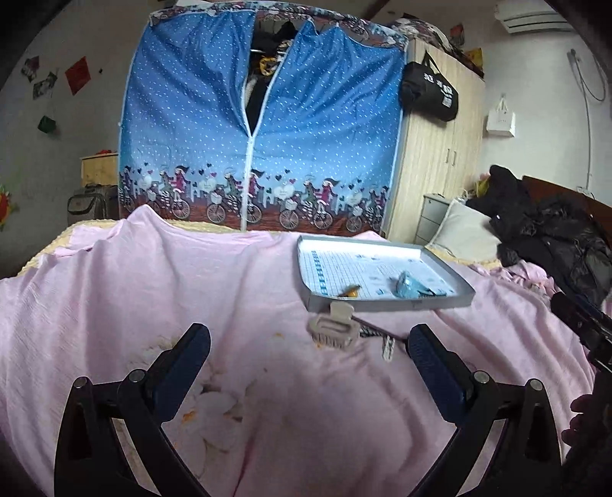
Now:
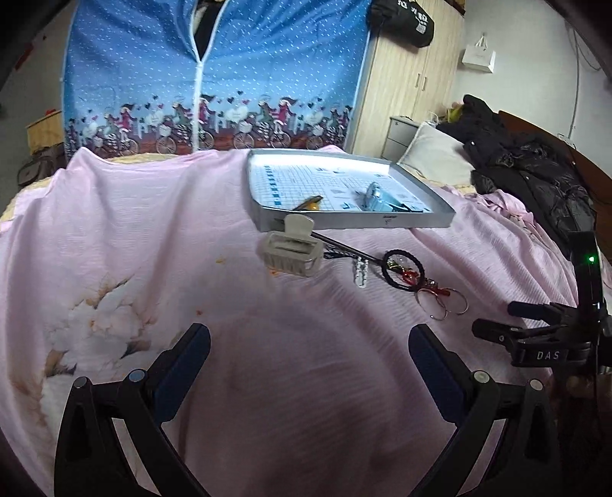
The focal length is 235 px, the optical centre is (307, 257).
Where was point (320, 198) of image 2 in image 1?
[359, 286]
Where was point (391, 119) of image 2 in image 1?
[424, 197]
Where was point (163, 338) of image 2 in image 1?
[231, 386]
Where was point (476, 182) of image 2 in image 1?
[501, 256]
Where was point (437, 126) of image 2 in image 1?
[466, 202]
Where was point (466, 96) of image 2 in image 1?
[492, 167]
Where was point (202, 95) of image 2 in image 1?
[252, 169]
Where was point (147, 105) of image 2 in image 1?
[201, 171]
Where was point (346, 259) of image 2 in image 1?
[377, 338]
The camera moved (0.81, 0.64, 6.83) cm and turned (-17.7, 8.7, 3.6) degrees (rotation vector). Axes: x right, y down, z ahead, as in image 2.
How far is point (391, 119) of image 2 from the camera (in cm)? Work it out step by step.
Same point in image 1: (424, 197)
Lens distortion: too large to triangulate
Depth by eye ≈ 113.8 cm
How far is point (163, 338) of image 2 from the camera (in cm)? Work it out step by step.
Same point in image 1: (231, 386)
Lens distortion: too large to triangulate
Depth by eye ≈ 12.9 cm
